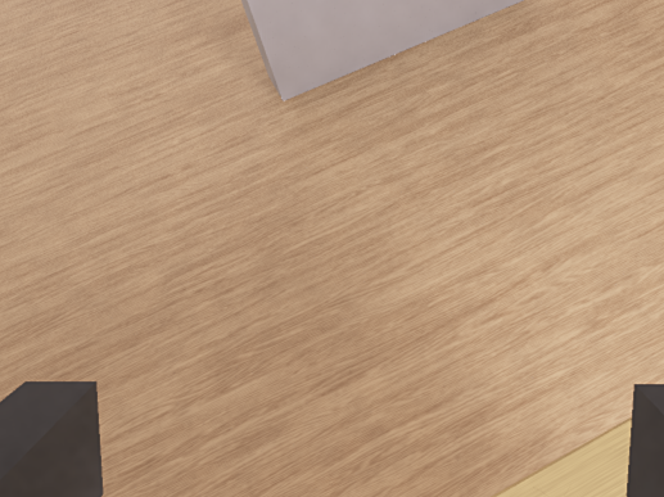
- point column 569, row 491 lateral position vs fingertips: right: 0.139 m
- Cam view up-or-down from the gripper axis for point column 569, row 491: down
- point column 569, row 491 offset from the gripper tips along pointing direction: 0.280 m
